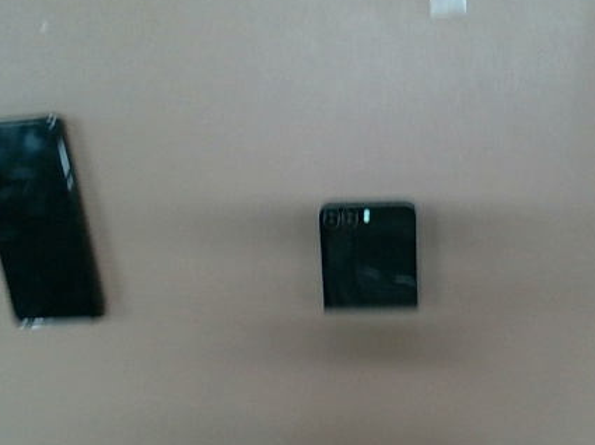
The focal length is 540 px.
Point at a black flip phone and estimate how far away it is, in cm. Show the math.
Position in the image: (20, 154)
Endpoints: (11, 119), (61, 317)
Size in pixels = sqrt((61 - 11)**2 + (317 - 119)**2) = 204 px
Real size ~ 15.4 cm
Depth = focal length * real size / size in pixels = 540 * 15.4 / 204 = 40.8 cm
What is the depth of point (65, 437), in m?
0.474
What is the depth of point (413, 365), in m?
0.439
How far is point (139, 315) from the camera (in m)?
0.438
